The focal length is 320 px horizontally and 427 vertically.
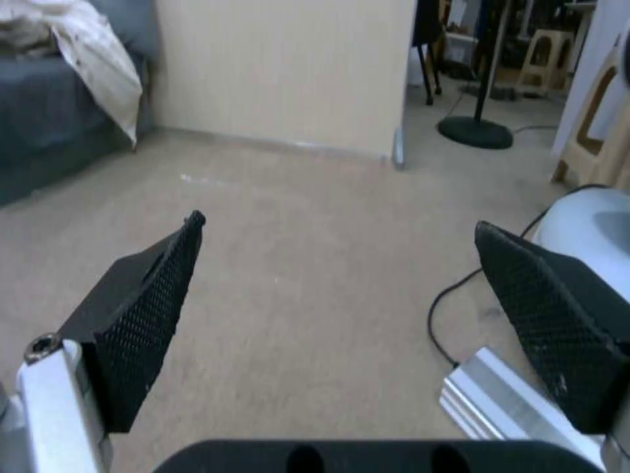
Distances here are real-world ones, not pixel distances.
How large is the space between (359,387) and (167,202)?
2.489ft

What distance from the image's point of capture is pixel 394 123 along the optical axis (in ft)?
4.374

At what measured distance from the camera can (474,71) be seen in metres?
2.998

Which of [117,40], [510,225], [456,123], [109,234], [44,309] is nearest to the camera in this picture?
[44,309]

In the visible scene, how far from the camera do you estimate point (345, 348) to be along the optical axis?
0.602 meters

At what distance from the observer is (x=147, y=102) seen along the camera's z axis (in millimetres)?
1449

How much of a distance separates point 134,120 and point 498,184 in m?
1.450

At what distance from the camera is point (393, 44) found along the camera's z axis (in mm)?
1235

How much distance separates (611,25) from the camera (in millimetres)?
1264

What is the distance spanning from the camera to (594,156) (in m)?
1.099

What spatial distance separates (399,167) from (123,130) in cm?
108.7

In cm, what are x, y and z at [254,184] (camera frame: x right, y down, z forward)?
(-20.8, -13.8, 111.8)

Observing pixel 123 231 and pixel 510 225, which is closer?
pixel 123 231

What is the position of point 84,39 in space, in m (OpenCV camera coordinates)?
(-0.794, -0.518, 1.098)

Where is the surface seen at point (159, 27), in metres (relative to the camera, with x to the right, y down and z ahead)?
(-0.664, -0.678, 1.361)

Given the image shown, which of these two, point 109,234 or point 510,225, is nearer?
point 109,234

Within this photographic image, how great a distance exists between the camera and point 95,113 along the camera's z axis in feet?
3.693

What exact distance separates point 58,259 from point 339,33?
1.079m

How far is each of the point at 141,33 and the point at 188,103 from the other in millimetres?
266

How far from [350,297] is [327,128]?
812 millimetres

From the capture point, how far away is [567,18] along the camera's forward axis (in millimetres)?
2983

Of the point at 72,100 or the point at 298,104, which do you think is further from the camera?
the point at 298,104

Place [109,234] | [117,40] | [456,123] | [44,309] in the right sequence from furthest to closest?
[456,123]
[117,40]
[109,234]
[44,309]
